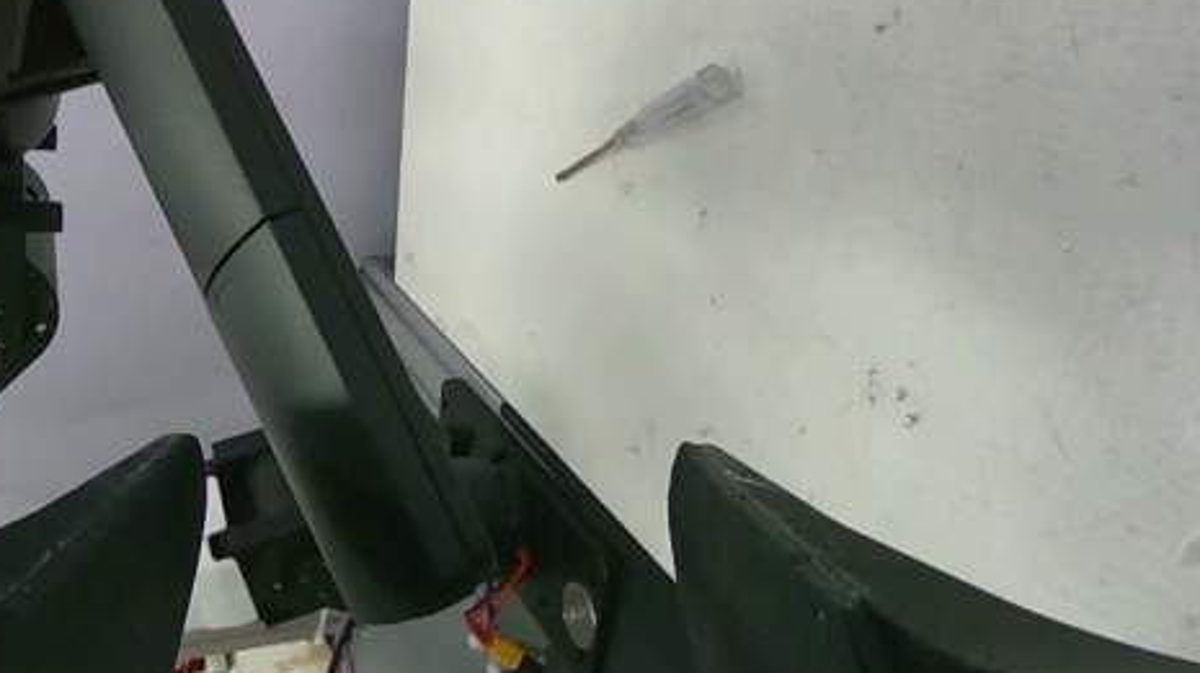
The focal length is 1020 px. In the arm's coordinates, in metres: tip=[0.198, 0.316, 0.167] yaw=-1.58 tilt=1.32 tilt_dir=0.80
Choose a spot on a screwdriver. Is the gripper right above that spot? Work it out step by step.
Screwdriver: pixel (713, 88)
Spot straight below the gripper: (434, 459)
Error right in the image ≈ -0.156 m, ignoring height (the point only appears right of the landing spot because of the viewpoint)
Error up in the image ≈ 0.073 m
Image right, in the arm's axes = (cos(yaw), sin(yaw)) = (cos(-1.58), sin(-1.58)) = (-0.009, -1.000)
Image up, in the arm's axes = (-sin(yaw), cos(yaw)) = (1.000, -0.009)
Move = error right · image right + error up · image up = -0.156 · (-0.009, -1.000) + 0.073 · (1.000, -0.009) = (0.074, 0.155) m
New position = tip + move = (0.198, 0.316) + (0.074, 0.155) = (0.272, 0.471) m
Length of the move = √(0.074² + 0.155²) = 0.172 m
Lined up (within 0.02 m)? 0.172 ≥ 0.02, so no
